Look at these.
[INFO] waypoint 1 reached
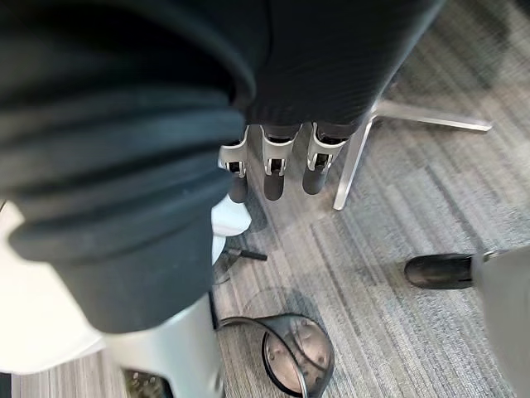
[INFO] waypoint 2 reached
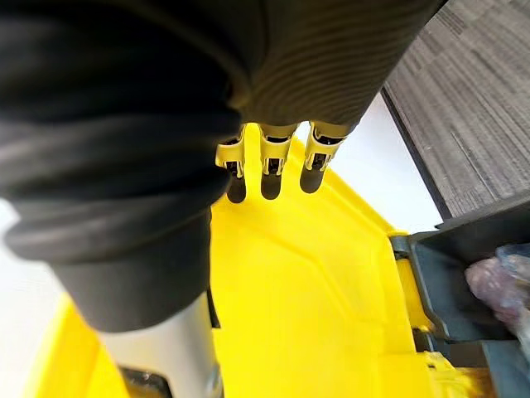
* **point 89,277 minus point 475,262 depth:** -27.6 cm.
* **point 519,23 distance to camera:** 57.4 cm.
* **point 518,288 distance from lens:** 26.7 cm.
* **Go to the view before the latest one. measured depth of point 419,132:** 56.6 cm.
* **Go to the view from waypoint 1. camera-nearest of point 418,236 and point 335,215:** Point 418,236.
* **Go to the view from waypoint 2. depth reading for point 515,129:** 53.9 cm.
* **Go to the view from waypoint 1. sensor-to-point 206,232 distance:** 6.5 cm.
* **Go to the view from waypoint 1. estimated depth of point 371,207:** 58.8 cm.
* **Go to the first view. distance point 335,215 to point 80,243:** 62.2 cm.
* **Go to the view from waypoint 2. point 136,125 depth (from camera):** 4.3 cm.
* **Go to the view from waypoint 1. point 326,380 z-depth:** 53.4 cm.
